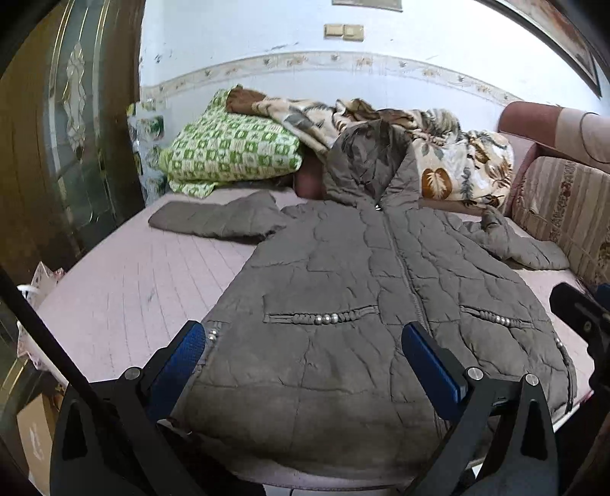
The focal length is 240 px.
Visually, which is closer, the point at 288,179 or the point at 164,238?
the point at 164,238

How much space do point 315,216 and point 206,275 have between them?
0.274 meters

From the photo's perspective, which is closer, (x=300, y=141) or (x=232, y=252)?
(x=232, y=252)

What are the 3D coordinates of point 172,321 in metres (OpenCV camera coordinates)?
(-0.184, 0.094, 0.283)

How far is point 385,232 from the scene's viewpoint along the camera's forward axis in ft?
1.547

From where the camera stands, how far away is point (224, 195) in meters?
0.716

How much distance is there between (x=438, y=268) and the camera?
0.350 m

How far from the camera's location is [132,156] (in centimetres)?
84.8

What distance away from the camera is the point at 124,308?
29.3 cm

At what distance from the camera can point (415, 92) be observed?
76.0cm

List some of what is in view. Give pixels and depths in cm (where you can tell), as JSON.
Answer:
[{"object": "glass-panelled door", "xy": [68, 133]}, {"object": "pink bed", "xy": [126, 289], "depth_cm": 33.1}, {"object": "large grey-brown quilted hooded coat", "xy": [343, 289], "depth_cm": 30.6}]

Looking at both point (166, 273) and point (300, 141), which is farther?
point (300, 141)

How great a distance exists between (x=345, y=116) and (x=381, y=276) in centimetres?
70.8

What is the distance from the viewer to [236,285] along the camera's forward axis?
311 mm

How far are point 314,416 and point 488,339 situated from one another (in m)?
0.224

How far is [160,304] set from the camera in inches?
12.17

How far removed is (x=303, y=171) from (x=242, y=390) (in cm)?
69.4

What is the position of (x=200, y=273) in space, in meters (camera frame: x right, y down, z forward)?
(-0.180, 0.034, 0.382)
